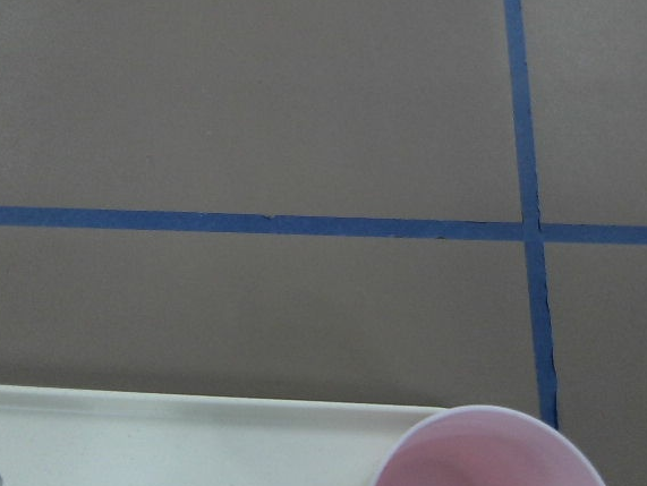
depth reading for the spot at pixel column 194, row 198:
264mm
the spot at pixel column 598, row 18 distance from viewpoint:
303mm
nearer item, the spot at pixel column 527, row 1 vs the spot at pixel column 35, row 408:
The spot at pixel column 35, row 408
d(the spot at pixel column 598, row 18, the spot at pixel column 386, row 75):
131mm
